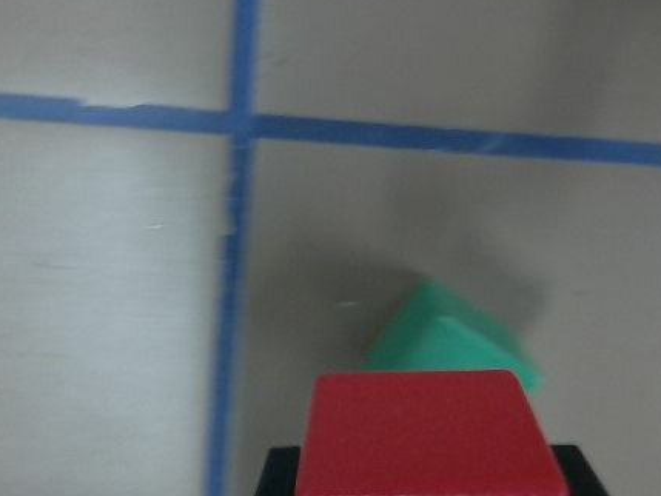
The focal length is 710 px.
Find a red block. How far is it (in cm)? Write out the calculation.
Position in the image: (430, 487)
Opposite edges: (298, 483), (564, 483)
Size in the image = 564 − 298 = 266 px
Physical size ≈ 4.6 cm
Depth = focal length × physical size / size in the image = 710 × 4.6 / 266 = 12.3 cm
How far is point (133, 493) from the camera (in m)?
0.33
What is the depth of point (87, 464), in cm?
32.1
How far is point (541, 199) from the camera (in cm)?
30.1
